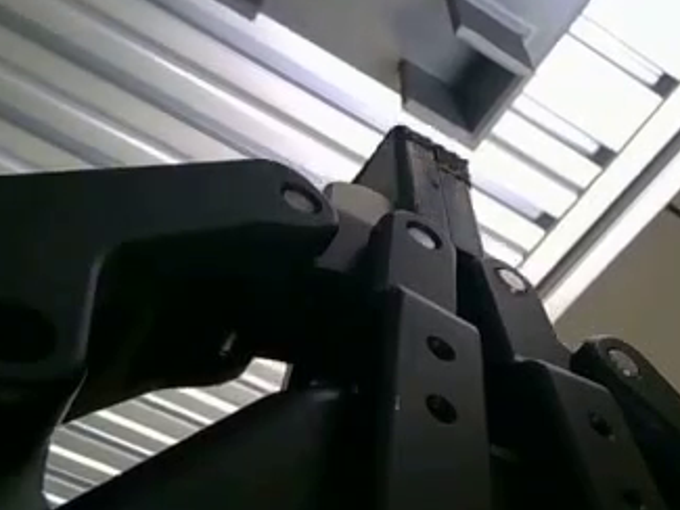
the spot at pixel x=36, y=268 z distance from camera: 7.8 centimeters
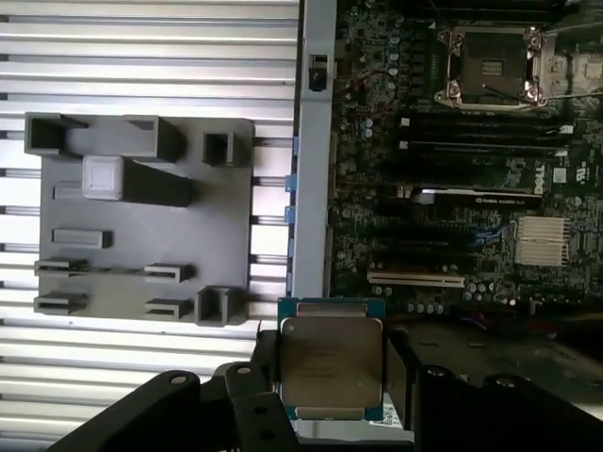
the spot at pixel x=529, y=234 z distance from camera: 33.7 centimeters
